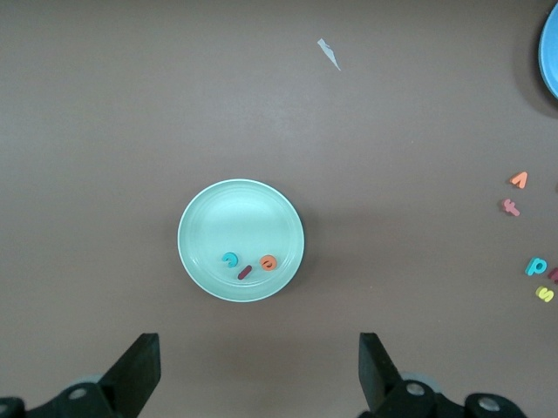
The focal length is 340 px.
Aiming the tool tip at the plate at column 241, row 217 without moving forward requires 55 millimetres to the left and 22 millimetres up.
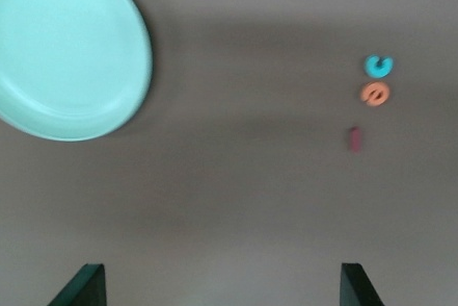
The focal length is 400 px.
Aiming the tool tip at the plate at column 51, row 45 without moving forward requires 197 millimetres to the left and 118 millimetres up.
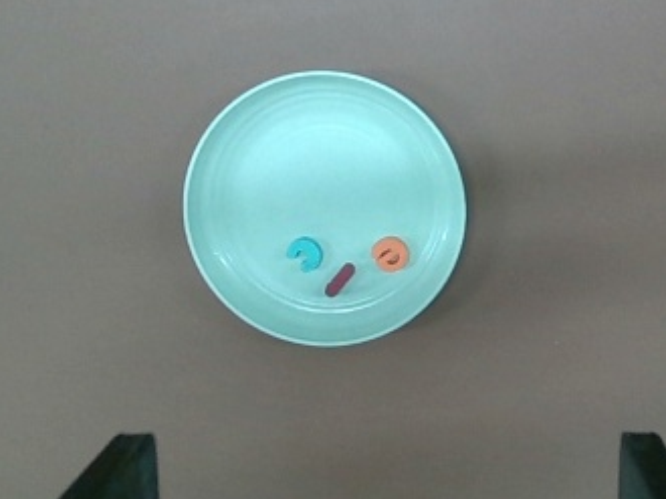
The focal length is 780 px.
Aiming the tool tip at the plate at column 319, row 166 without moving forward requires 77 millimetres to the left and 18 millimetres up.
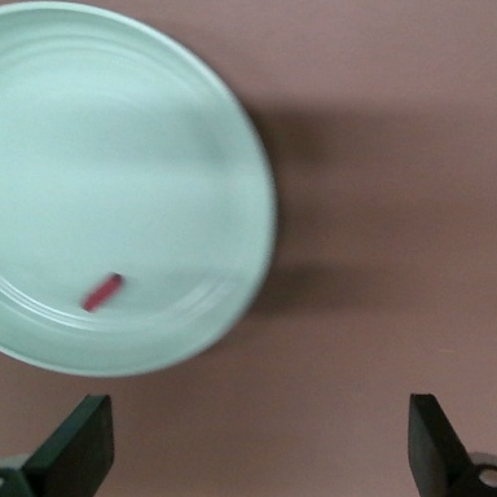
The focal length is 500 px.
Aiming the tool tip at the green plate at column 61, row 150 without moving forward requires 112 millimetres to the left and 87 millimetres up.
